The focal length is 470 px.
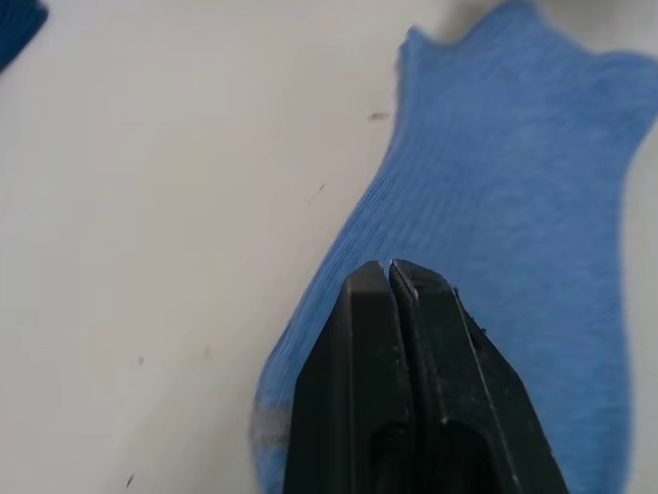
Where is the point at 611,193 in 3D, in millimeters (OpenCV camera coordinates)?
(91, -17, 150)

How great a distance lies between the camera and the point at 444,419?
2.25 inches

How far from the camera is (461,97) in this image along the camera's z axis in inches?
7.16

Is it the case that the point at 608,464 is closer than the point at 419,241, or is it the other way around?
the point at 608,464

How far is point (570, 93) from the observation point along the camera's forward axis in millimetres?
178

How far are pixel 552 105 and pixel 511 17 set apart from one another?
5.8 cm

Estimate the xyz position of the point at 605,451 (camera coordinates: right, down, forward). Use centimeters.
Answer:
(6.1, 4.5, 10.5)

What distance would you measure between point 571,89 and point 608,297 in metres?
0.093

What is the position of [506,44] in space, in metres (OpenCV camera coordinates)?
(0.075, -0.086, 0.196)

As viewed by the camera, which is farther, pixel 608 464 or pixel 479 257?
pixel 479 257

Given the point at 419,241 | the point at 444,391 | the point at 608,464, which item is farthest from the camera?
the point at 419,241

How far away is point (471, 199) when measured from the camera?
0.149 m

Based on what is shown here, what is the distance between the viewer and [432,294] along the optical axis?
76mm

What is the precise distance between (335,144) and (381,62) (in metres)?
0.062

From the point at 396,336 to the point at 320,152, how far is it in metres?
0.120

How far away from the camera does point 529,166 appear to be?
15.5cm

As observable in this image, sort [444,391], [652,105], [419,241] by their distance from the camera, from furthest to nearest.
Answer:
[652,105], [419,241], [444,391]

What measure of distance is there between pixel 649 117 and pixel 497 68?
59 mm

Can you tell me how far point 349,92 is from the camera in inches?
7.95

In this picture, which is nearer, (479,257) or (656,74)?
(479,257)

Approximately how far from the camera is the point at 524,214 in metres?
0.144

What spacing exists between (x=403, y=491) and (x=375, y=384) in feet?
0.042

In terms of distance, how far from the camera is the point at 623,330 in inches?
4.80
